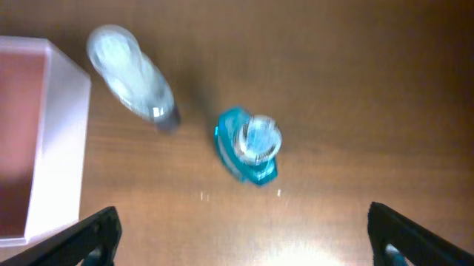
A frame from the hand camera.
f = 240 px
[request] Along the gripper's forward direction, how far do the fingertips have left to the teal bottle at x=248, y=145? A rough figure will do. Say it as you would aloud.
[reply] Eight centimetres
